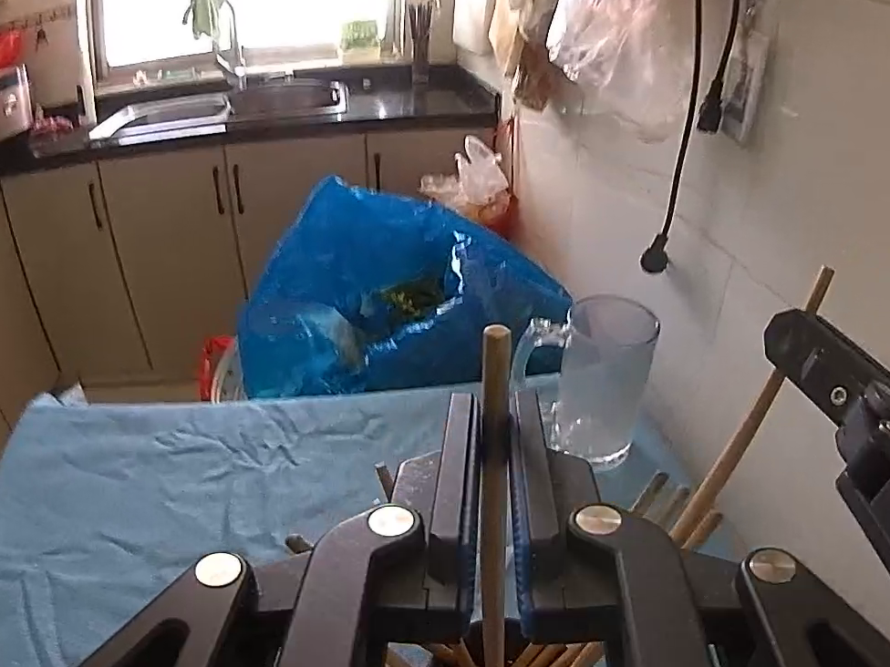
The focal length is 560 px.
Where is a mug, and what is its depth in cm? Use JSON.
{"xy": [608, 336], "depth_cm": 48.0}
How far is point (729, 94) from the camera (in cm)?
53.4
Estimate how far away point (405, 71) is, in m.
1.799
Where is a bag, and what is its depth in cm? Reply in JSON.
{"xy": [380, 291], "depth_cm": 83.8}
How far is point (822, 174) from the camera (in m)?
0.436
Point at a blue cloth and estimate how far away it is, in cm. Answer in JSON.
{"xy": [101, 505], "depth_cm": 38.8}
